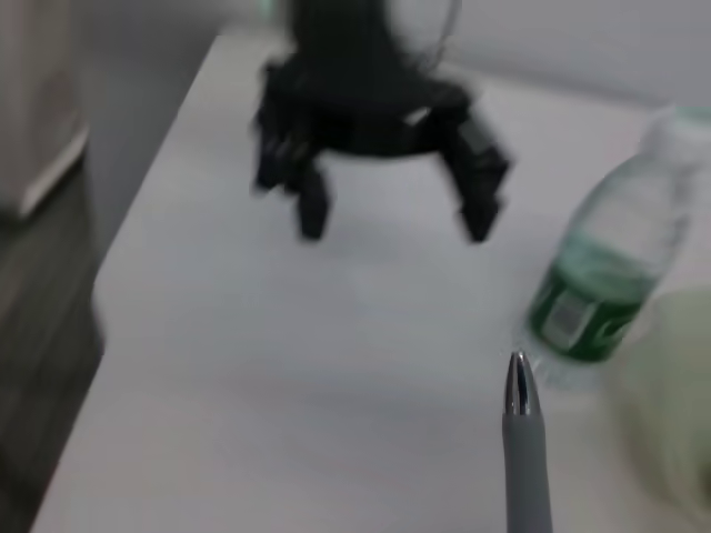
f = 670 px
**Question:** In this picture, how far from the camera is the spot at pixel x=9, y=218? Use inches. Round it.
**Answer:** 60

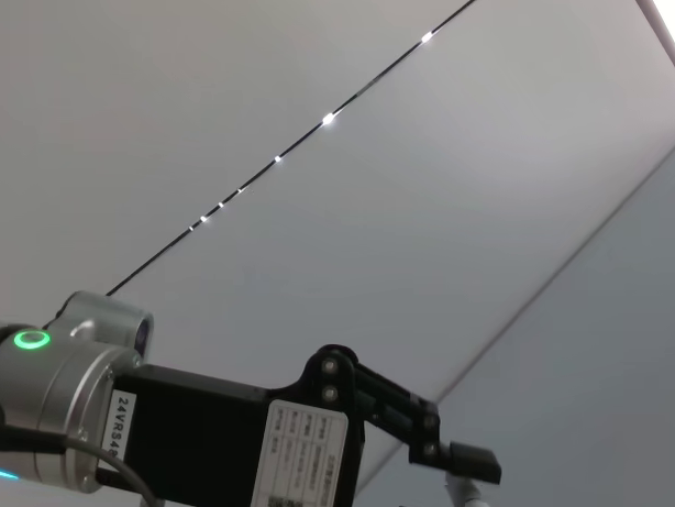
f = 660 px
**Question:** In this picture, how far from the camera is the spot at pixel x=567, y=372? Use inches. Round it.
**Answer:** 29

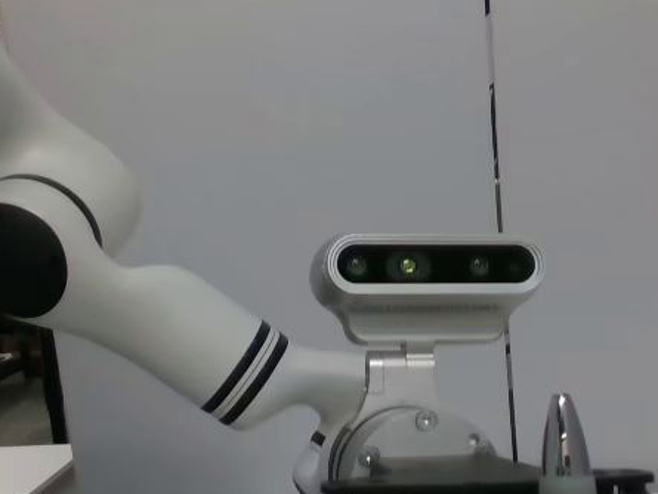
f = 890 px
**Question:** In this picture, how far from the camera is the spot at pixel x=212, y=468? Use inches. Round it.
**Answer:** 32

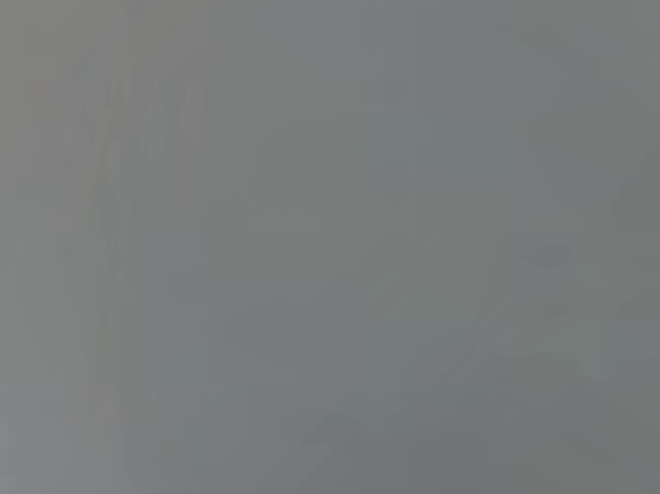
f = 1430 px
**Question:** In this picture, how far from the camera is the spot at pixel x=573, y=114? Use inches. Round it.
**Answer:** 8

